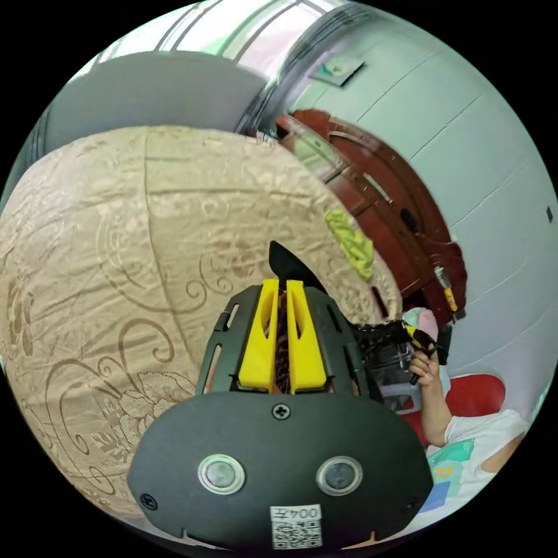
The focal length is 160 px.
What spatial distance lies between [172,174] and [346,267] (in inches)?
41.29

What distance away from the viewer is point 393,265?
1.072 meters

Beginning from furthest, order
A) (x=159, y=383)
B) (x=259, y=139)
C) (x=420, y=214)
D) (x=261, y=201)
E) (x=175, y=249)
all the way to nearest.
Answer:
1. (x=259, y=139)
2. (x=420, y=214)
3. (x=261, y=201)
4. (x=175, y=249)
5. (x=159, y=383)

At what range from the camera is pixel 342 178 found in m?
1.176

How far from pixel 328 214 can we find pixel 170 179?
981 millimetres

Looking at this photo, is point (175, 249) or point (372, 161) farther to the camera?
point (372, 161)

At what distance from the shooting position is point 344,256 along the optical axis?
39.47 inches

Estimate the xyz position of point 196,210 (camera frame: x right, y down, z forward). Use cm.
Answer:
(-32.2, -27.4, 53.4)

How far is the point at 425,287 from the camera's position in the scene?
37.99 inches

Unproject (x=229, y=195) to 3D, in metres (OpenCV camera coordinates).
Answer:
(-0.235, -0.400, 0.663)

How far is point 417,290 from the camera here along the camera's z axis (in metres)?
1.003

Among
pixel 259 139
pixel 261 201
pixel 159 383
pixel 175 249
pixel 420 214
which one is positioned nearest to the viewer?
pixel 159 383

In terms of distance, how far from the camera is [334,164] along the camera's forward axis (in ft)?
3.915

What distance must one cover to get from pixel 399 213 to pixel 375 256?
46.2 cm

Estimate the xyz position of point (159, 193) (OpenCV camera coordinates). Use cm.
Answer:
(-47.1, -34.6, 47.1)

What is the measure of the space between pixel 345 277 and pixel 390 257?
536 millimetres

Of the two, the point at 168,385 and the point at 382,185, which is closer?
the point at 168,385

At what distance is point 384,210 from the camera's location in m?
1.049

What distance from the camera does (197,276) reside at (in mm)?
444

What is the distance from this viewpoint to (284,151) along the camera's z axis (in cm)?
135.3

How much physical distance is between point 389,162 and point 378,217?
0.583 meters

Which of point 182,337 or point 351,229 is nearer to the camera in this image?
point 182,337

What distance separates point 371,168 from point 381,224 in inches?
22.23
